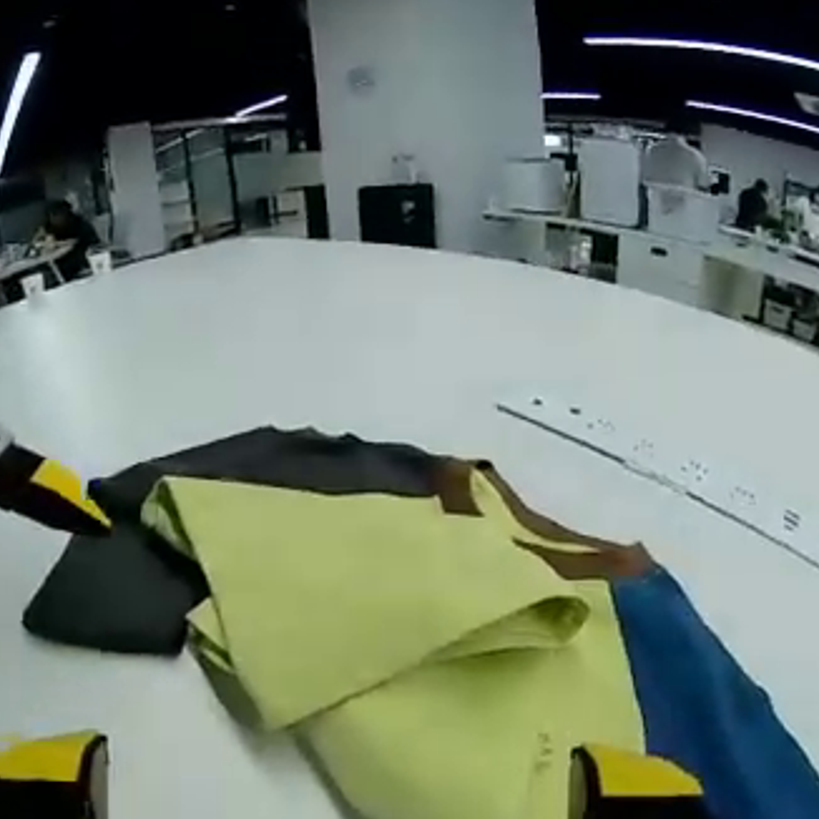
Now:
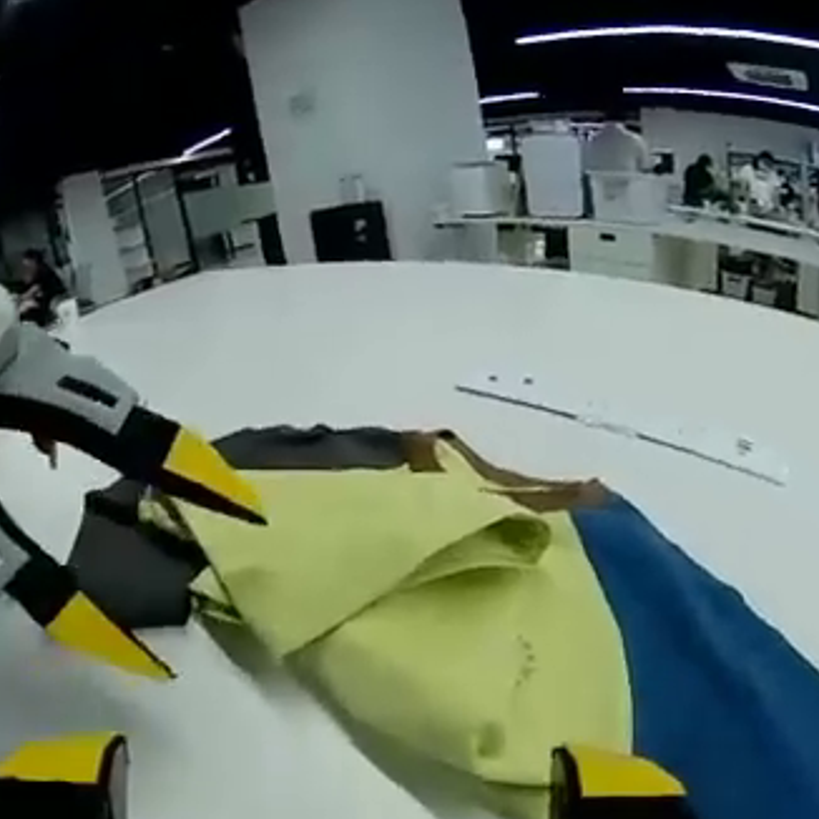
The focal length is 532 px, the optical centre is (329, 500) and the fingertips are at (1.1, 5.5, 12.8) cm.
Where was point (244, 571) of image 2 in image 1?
[244, 613]
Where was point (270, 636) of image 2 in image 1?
[264, 702]
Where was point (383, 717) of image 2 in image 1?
[385, 814]
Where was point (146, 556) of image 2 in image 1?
[145, 568]
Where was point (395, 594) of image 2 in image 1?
[413, 671]
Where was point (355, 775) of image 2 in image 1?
out of view
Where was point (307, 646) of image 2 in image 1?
[307, 720]
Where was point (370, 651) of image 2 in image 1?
[377, 736]
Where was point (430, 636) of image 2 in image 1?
[445, 723]
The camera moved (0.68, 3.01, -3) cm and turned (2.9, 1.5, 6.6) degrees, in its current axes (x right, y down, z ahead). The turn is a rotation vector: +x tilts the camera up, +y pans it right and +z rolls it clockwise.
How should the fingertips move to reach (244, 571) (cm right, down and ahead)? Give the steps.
Same point in image 1: (244, 613)
Lens distortion: small
With the camera's turn undone = (244, 613) rotated by (-2.9, -1.5, -6.6) degrees = (244, 652)
Disparity in y = 652 - 571 = 81 px
Pixels from centre = 652 - 500 = 152 px
Depth = (focal length * move down - pixels from centre * move ahead) / disparity = (532 * 3.01 - 152 * (-3)) / 81 = (1601.32 - (-456)) / 81 = 2057.32 / 81 = 25.4 cm
Right of the camera = (x - centre x) * depth / focal length = (244 - 329) * 25.4 / 532 = -4.1 cm
Down from the camera = (y - centre y) * depth / focal length = (571 - 500) * 25.4 / 532 = 3.4 cm
From the fingertips = (right, down, depth) - fingertips = (-4.1, 3.4, 25.4) - (1.1, 5.5, 12.8) = (-5.2, -2.1, 12.6) cm
Would closing now pinch that exact spot? no
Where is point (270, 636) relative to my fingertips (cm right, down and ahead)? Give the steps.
Same point in image 1: (264, 702)
Lens distortion: small
With the camera's turn undone = (264, 702) rotated by (-2.9, -1.5, -6.6) degrees = (274, 741)
Disparity in y = 741 - 636 = 105 px
Pixels from centre = 741 - 500 = 241 px
Depth = (focal length * move down - pixels from centre * move ahead) / disparity = (532 * 3.01 - 241 * (-3)) / 105 = (1601.32 - (-723)) / 105 = 2324.32 / 105 = 22.1 cm
Right of the camera: about -2.5 cm
Down from the camera: about 5.9 cm
From the fingertips = (right, down, depth) - fingertips = (-2.5, 5.9, 22.1) - (1.1, 5.5, 12.8) = (-3.6, 0.4, 9.3) cm
Would closing now pinch that exact spot? no
